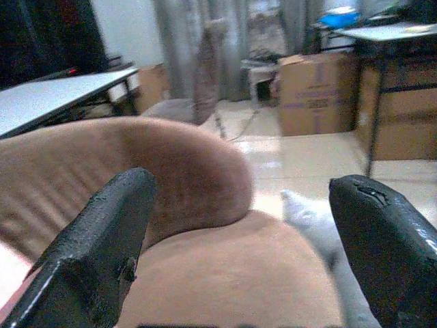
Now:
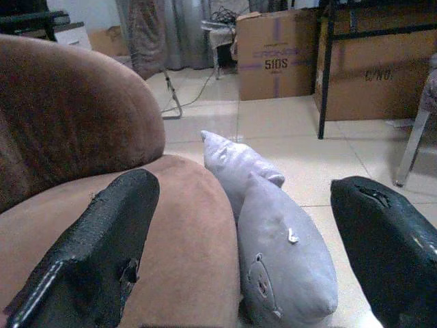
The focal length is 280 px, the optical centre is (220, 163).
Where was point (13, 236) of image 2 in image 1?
[154, 289]
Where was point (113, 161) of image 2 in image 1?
[214, 219]
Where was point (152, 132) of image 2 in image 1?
[245, 194]
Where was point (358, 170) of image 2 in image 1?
hidden
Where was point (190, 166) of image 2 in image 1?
[278, 225]
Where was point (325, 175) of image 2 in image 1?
hidden
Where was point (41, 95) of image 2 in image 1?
[163, 168]
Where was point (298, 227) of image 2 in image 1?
hidden
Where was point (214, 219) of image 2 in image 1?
[318, 280]
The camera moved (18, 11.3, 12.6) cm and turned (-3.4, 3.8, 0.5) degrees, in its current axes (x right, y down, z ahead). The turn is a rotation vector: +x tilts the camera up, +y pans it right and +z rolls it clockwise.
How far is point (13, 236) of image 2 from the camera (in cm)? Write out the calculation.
Match in image 1: (154, 289)
Lens distortion: small
With the camera's turn undone = (154, 289) rotated by (3.4, -3.8, -0.5) degrees = (137, 272)
Parallax in x = 137 - 13 = 124 px
Pixels from centre = 137 - 220 = -83 px
Depth = (focal length * move right - pixels from centre * move ahead) / parallax = (280 * 18 - (-83) * 12.6) / 124 = (5040 - (-1045.8)) / 124 = 6085.8 / 124 = 49.1 cm
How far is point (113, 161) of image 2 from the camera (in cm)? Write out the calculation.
Match in image 1: (214, 219)
Lens distortion: small
With the camera's turn undone = (214, 219) rotated by (3.4, -3.8, -0.5) degrees = (196, 202)
Parallax in x = 196 - 113 = 83 px
Pixels from centre = 196 - 220 = -24 px
Depth = (focal length * move right - pixels from centre * move ahead) / parallax = (280 * 18 - (-24) * 12.6) / 83 = (5040 - (-302.4)) / 83 = 5342.4 / 83 = 64.4 cm
